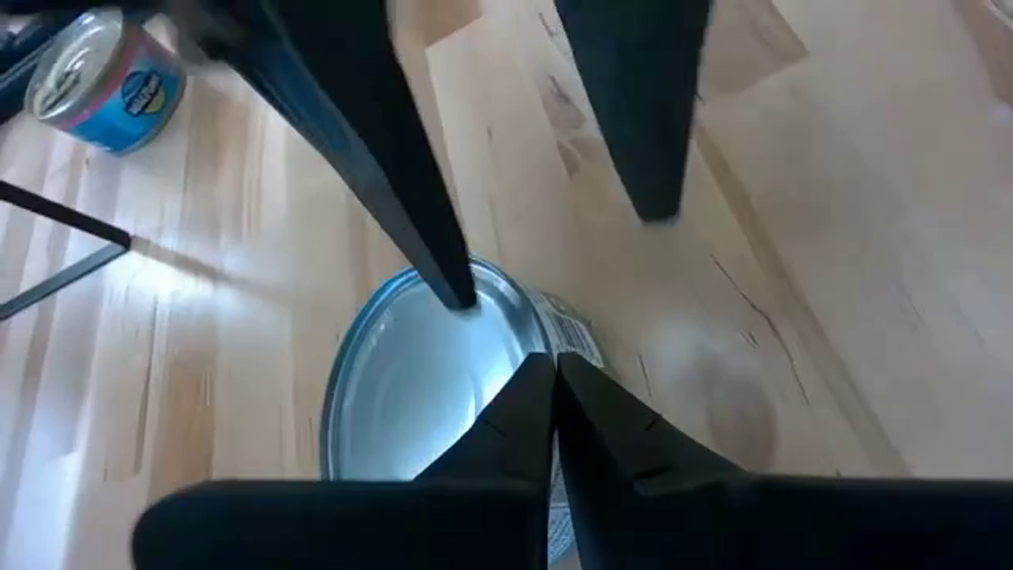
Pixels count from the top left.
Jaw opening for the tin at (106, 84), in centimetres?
9.1 centimeters.
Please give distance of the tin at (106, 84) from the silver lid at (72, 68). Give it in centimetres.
3.7 centimeters.
